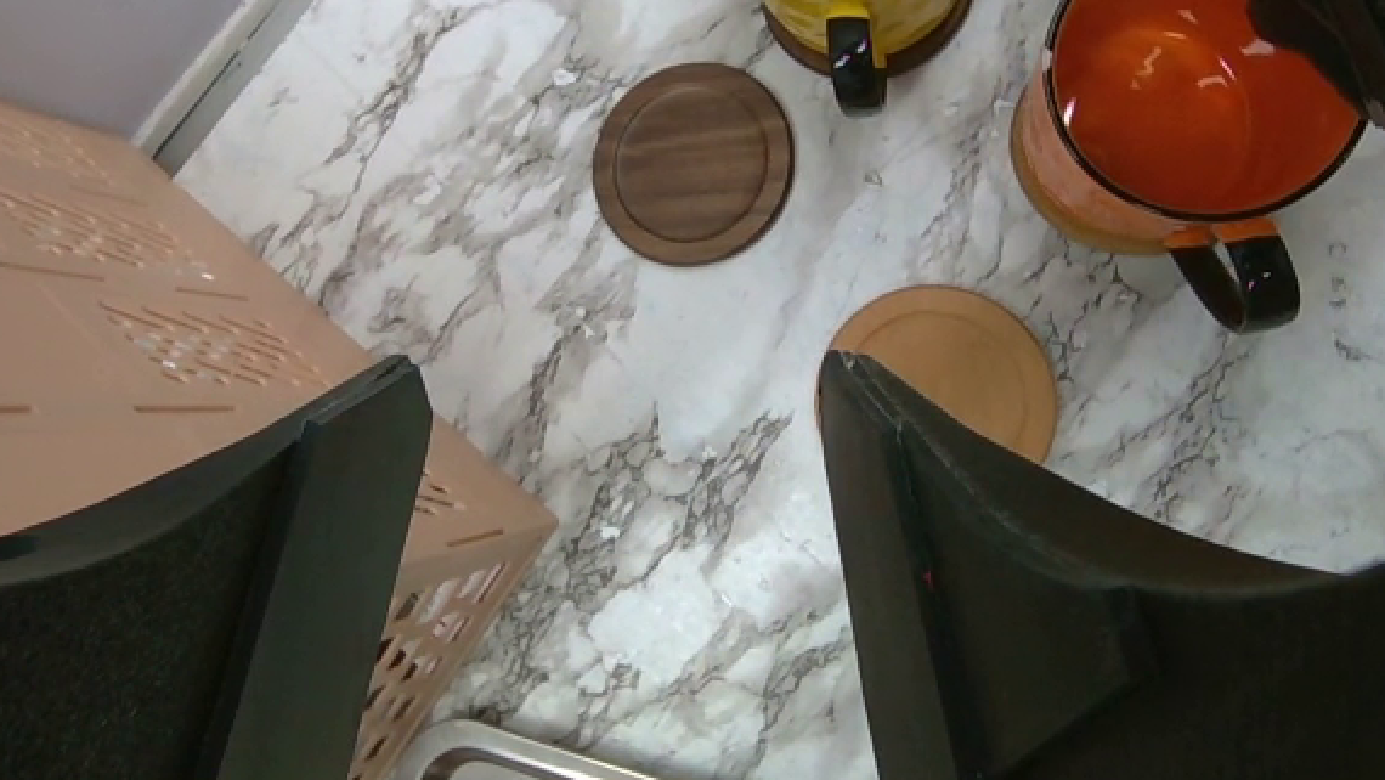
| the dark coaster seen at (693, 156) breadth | 8.9 centimetres |
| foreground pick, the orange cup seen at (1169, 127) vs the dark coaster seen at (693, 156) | the orange cup |
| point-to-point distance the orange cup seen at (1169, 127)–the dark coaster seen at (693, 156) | 18.5 centimetres |
